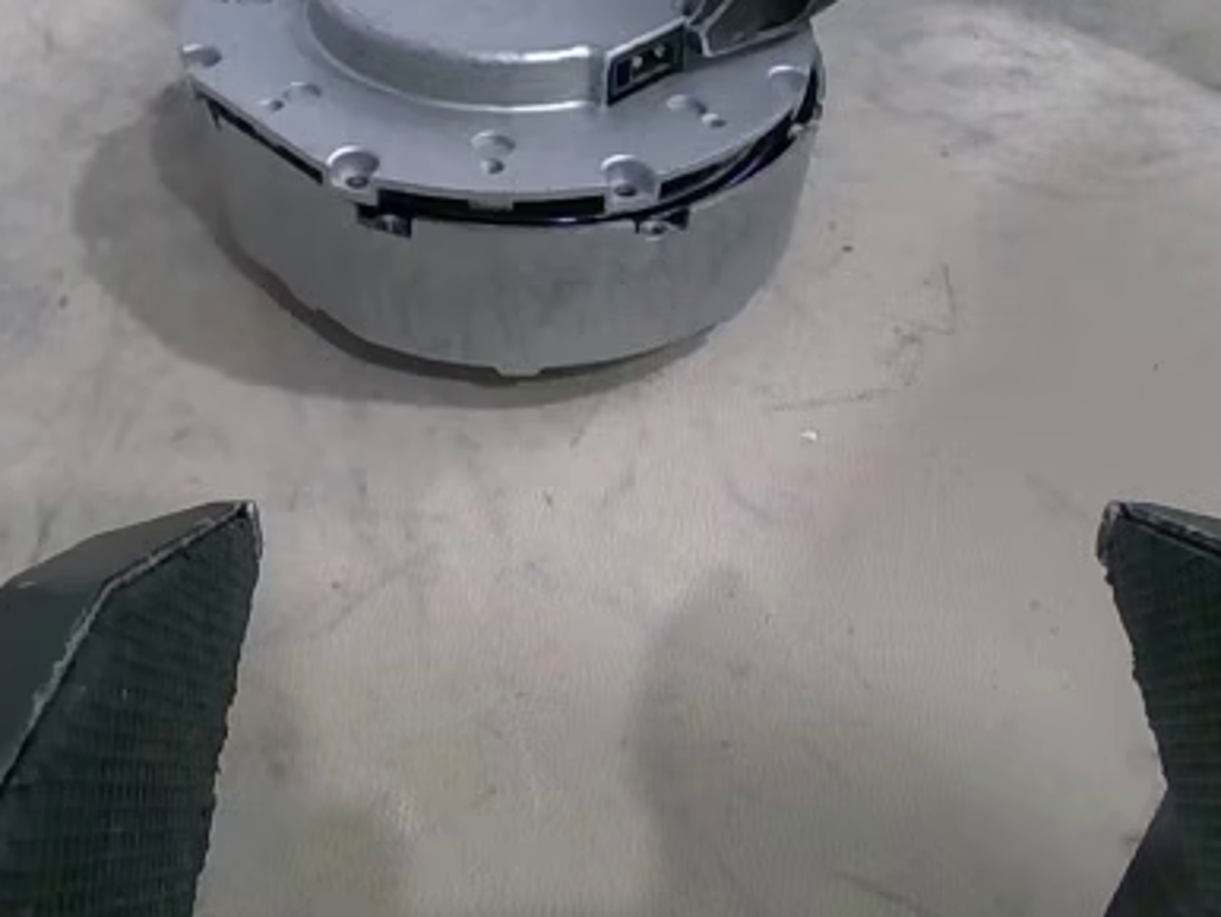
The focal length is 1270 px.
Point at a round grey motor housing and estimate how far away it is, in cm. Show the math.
Location: (488, 159)
Edges: (226, 168), (820, 73)
Apparent size = sqrt((820 - 226)**2 + (168 - 73)**2) = 602 px
True size ~ 8.3 cm
Depth = focal length * true size / apparent size = 1270 * 8.3 / 602 = 17.5 cm
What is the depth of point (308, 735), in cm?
14.6
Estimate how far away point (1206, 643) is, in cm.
8.8
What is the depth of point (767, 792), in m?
0.144
